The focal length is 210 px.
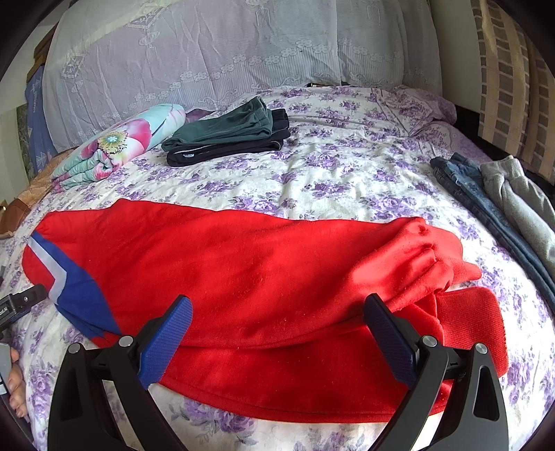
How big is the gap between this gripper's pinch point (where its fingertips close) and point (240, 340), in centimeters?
3.7

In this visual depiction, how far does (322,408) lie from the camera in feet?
0.263

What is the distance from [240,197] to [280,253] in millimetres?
116

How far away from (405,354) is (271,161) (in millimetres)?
348

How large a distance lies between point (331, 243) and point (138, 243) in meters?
0.198

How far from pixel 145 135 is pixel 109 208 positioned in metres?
0.360

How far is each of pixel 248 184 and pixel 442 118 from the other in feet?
2.179

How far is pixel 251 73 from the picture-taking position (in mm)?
571

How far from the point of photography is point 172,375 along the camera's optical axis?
0.310ft

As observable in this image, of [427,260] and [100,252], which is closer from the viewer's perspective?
[427,260]

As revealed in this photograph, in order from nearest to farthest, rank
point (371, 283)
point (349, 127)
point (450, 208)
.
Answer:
point (371, 283)
point (450, 208)
point (349, 127)

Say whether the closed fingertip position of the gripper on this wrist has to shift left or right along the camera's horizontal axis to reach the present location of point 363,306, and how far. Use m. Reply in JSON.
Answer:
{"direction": "right", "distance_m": 0.049}

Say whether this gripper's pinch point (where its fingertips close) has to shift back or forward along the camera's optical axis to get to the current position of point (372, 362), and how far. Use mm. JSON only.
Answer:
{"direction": "back", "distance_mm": 32}

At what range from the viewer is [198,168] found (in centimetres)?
35.7

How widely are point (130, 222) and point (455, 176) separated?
0.489m

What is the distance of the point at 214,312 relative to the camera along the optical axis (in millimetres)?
132

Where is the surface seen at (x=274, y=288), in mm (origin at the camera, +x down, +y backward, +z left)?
(36, -146, 3)

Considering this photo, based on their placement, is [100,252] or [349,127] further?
[349,127]

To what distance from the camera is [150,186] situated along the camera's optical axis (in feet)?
1.090

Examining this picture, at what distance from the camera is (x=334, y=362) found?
0.103 metres

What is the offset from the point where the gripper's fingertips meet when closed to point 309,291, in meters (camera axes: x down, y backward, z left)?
(0.001, -0.013, -0.020)

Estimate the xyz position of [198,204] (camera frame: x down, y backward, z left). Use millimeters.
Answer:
(-41, -260, 103)

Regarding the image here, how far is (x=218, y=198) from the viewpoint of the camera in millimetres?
261

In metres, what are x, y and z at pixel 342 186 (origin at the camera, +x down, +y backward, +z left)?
(-0.068, -0.274, -0.085)

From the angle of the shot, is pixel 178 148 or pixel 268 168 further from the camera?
pixel 178 148

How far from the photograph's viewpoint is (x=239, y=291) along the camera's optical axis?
0.147 m

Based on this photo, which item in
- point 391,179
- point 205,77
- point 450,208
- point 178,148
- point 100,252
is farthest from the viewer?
point 205,77
